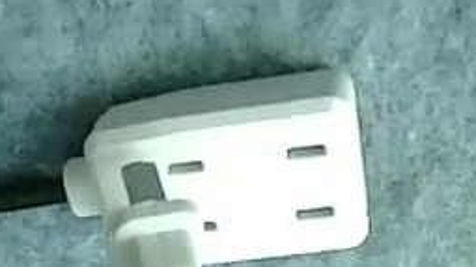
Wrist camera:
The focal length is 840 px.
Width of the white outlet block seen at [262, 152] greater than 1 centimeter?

yes

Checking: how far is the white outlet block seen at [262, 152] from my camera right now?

around 14.7 centimeters

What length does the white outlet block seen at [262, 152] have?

around 5.6 centimeters

